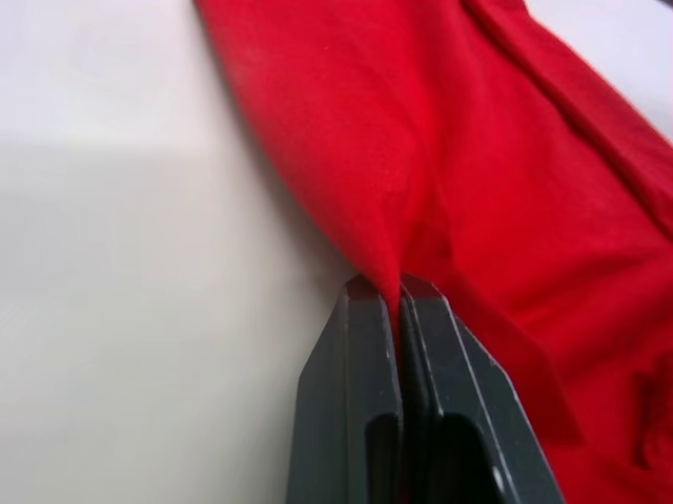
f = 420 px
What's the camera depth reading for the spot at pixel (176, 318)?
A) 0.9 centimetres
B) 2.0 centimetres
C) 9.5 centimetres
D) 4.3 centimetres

C) 9.5 centimetres

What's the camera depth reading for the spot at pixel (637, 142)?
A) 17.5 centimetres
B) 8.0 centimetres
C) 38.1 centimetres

A) 17.5 centimetres

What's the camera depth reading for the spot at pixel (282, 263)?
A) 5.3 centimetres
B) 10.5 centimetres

B) 10.5 centimetres

